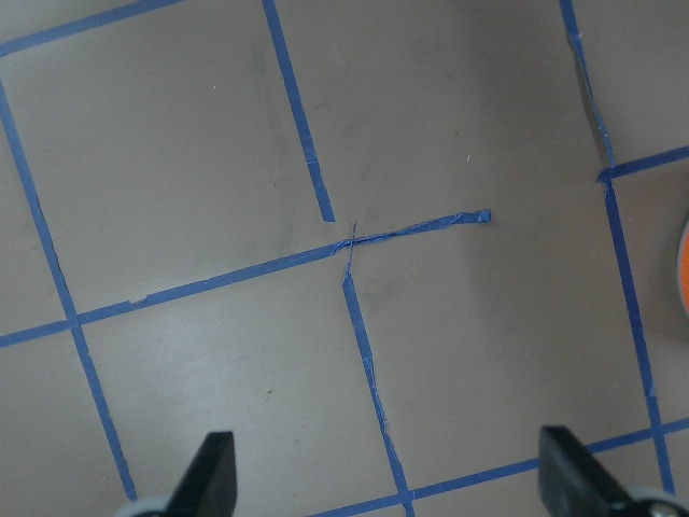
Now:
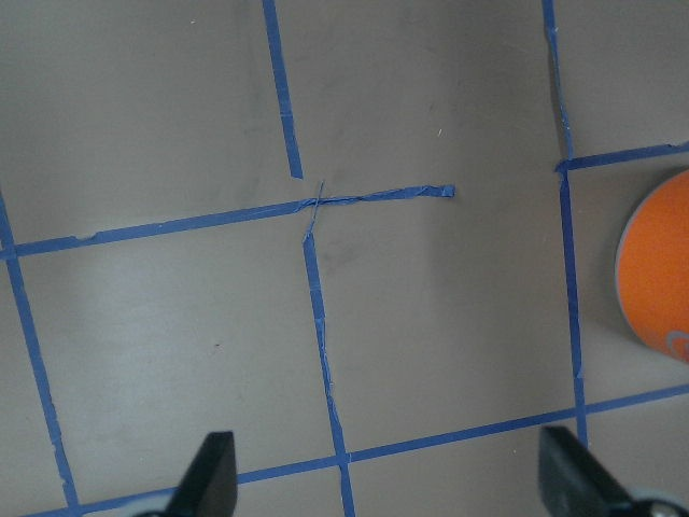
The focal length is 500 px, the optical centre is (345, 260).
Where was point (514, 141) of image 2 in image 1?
[548, 156]
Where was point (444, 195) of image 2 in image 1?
[480, 220]
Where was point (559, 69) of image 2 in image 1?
[588, 76]
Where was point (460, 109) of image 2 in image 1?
[486, 131]
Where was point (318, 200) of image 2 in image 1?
[352, 241]
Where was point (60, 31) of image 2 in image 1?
[97, 114]
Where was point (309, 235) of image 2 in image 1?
[347, 276]
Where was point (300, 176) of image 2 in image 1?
[332, 219]
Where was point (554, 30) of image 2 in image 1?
[579, 36]
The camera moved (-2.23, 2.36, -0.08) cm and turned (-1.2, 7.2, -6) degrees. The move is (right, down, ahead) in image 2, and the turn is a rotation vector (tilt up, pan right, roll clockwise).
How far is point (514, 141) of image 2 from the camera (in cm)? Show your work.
Match in image 1: (548, 156)
Lens distortion: small
Corrected for the turn = (548, 156) rotated by (1.2, -7.2, 6) degrees = (489, 167)
Shift in y = 167 − 141 = 26 px
Pixels from centre = 167 − 260 = -93 px
Depth = (focal length × move down − pixels from centre × move ahead) ÷ shift = (500 × 2.36 − (-93) × (-0.08)) ÷ 26 = (1180 − 7.44) ÷ 26 = 1172.56 ÷ 26 = 45.1 cm
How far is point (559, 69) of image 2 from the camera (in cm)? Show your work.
Match in image 1: (588, 76)
Lens distortion: small
Corrected for the turn = (588, 76) rotated by (1.2, -7.2, 6) degrees = (533, 96)
Shift in y = 96 − 69 = 27 px
Pixels from centre = 96 − 260 = -164 px
Depth = (focal length × move down − pixels from centre × move ahead) ÷ shift = (500 × 2.36 − (-164) × (-0.08)) ÷ 27 = (1180 − 13.12) ÷ 27 = 1166.88 ÷ 27 = 43.2 cm
